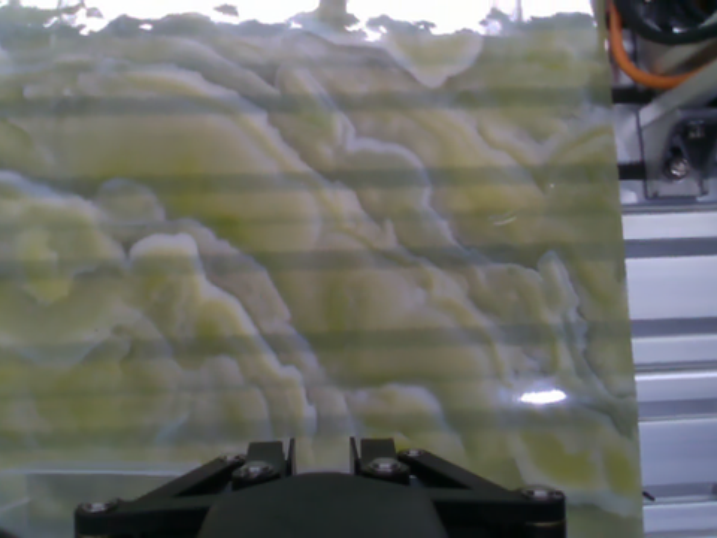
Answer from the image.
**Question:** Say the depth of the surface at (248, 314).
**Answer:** approx. 0.325 m

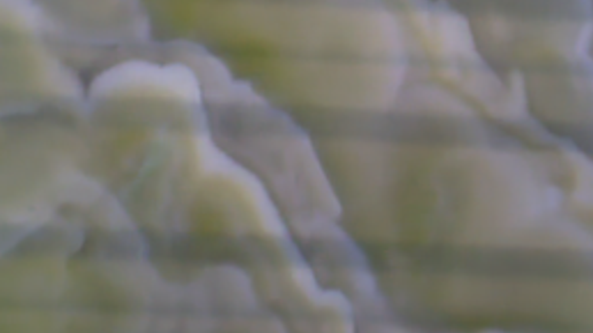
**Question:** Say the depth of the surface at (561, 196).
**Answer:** approx. 0.309 m

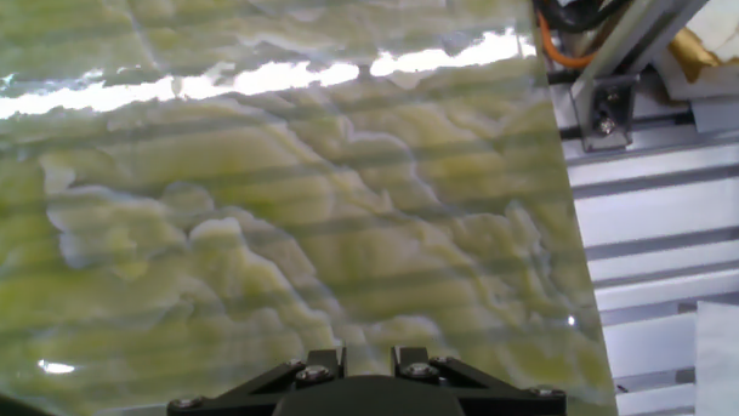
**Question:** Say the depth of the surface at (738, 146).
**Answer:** approx. 0.351 m

